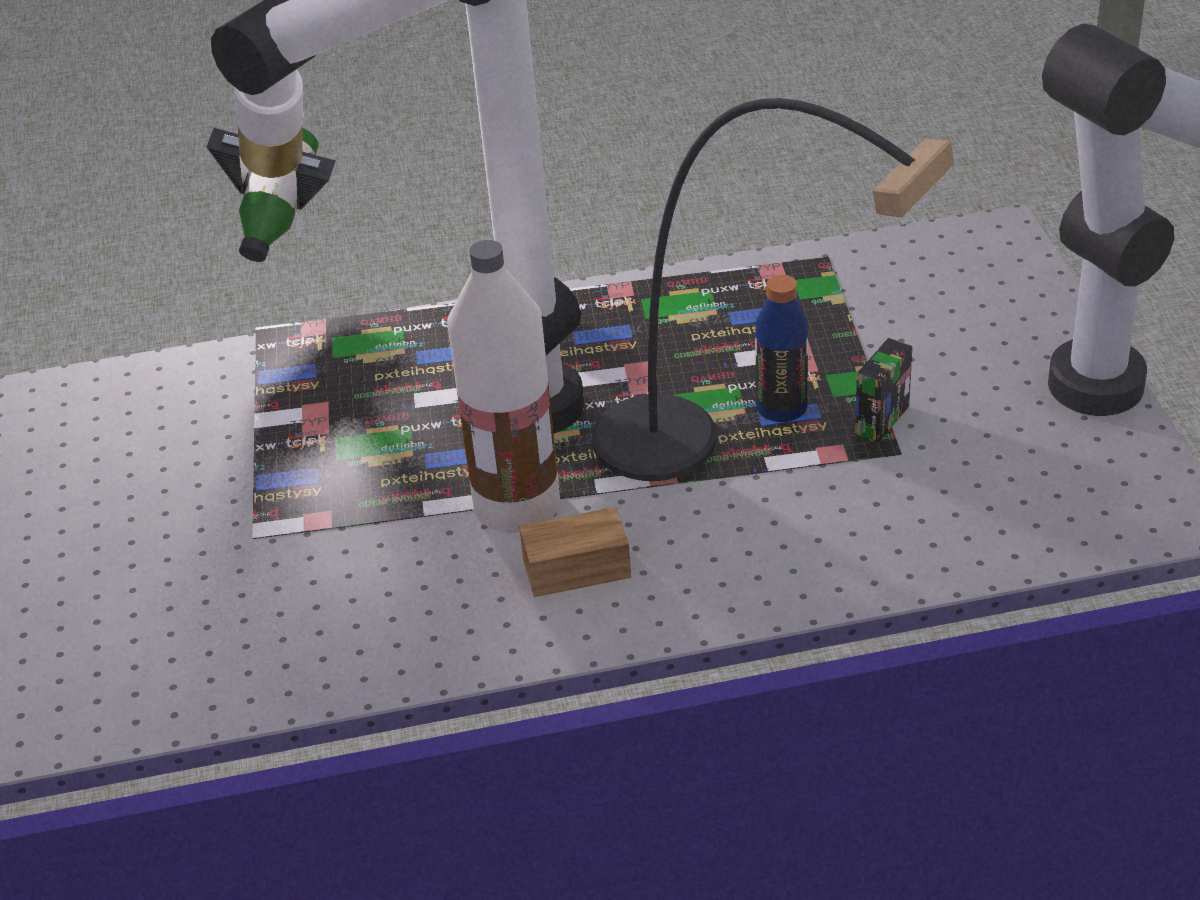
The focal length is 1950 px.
Camera-to-block at [575, 551] range? A rough figure will do. Reply in plain English.
The distance between the camera and the block at [575, 551] comes out to 1.8 metres.
Along the viewing direction, how far away is the bottle at [503, 395]? A rough figure will do. Reply in plain English.
The z-distance from the camera to the bottle at [503, 395] is 1.8 metres.
What's the depth to the box at [883, 389]? A rough figure will do. Reply in plain English.
The range from the camera to the box at [883, 389] is 2.0 metres.
Compare the depth of pixel [1147, 327] and pixel [1106, 688]. Which is farther? Reply in plain English.
Ranking pixel [1147, 327] and pixel [1106, 688] by depth, the farther comes out as pixel [1147, 327].
What is the distance between the camera and pixel [403, 293]? A rough figure will do. Reply in plain English.
The distance between the lens and pixel [403, 293] is 3.4 metres.
What depth would a depth sensor at the camera report for pixel [1098, 444]? A rough figure will do. Reply in plain English.
From the lens, pixel [1098, 444] is about 2.0 metres away.
